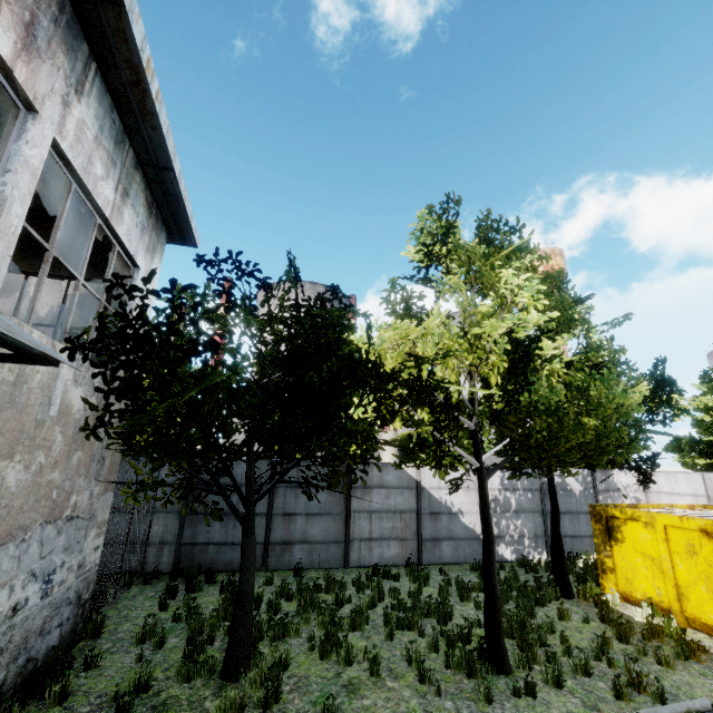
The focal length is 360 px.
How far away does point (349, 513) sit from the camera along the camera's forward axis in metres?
13.5

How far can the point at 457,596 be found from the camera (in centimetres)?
1054

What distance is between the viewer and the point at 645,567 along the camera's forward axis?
9.88 m

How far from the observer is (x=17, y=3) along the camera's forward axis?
4215 mm

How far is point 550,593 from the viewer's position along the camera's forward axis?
33.9 ft

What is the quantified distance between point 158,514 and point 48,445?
7839 mm

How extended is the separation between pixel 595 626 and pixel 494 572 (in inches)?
166

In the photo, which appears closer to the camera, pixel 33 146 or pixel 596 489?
pixel 33 146

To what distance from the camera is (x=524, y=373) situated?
6.89 meters

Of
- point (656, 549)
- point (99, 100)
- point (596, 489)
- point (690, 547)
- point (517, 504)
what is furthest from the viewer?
point (596, 489)

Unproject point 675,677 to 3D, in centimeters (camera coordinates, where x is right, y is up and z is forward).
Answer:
(600, -604, 670)

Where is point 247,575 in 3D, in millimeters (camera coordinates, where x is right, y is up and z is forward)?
(-2058, -4147, 6754)

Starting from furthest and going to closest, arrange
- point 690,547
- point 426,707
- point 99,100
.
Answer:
point 690,547
point 99,100
point 426,707

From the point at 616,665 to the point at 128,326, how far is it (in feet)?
33.8

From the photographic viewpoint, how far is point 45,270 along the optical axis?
213 inches

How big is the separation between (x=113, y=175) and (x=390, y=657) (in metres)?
10.9

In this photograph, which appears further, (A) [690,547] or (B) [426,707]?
(A) [690,547]

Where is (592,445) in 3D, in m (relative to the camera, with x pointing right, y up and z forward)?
(7.45, -2.80, 11.27)

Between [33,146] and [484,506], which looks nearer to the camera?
[33,146]

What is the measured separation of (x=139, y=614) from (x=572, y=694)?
9.39 m

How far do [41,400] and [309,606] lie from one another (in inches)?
284

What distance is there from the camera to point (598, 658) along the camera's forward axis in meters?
7.19

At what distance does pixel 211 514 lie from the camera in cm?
588
